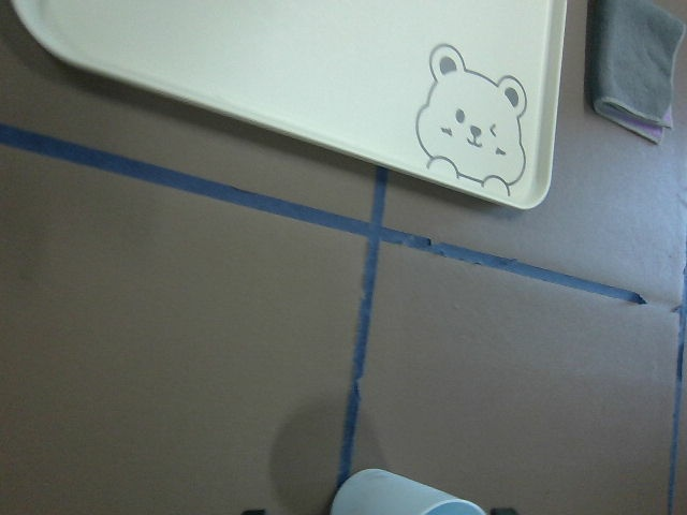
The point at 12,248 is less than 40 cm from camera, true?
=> Yep.
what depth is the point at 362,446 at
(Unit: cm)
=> 34.0 cm.
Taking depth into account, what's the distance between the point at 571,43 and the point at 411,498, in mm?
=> 412 mm.
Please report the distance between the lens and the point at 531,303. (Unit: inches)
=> 16.6 in.
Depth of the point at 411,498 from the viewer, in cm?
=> 28.3 cm.
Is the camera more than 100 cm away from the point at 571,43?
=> Nope.
